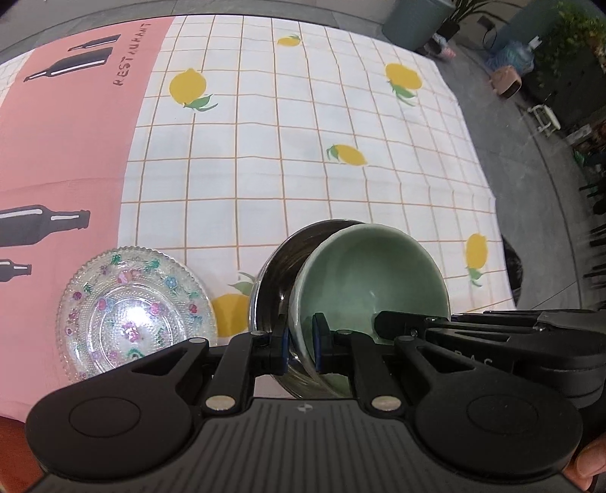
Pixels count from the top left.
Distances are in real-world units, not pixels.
The spot at pixel (174, 83) to the spot at pixel (246, 173), how far? A rough figure will do.
~17 centimeters.
I need to know: is the spot at pixel (145, 257) over 50 centimeters from the camera? True or false?
False.
What distance is the spot at pixel (475, 138) from the camera at? A rough figure will do.
~112 centimeters.
I'd like to know the distance between the spot at pixel (77, 288) and the spot at pixel (145, 257). A rough figure will do.
~7 centimeters.
Relative to the spot at pixel (400, 259), how far back does the spot at pixel (174, 83) sit? A rough figure will do.
~12 centimeters.
How far from the spot at pixel (215, 392) is the spot at pixel (400, 259)? A rough figure will do.
~14 centimeters.
depth from camera for the spot at pixel (215, 392)
A rough figure will do.
~6 centimeters.
Compute the depth of the spot at pixel (246, 173) in camera coordinates. A rough figure will do.
~28 centimeters.
